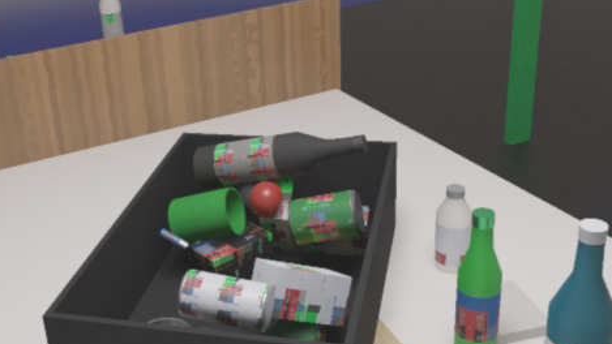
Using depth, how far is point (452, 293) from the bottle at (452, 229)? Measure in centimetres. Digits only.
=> 10
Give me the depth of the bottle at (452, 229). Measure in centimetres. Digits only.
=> 142
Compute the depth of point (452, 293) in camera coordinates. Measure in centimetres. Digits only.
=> 141
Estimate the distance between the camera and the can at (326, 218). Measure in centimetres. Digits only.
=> 136
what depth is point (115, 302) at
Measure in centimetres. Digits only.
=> 130
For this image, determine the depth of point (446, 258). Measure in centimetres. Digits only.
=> 145
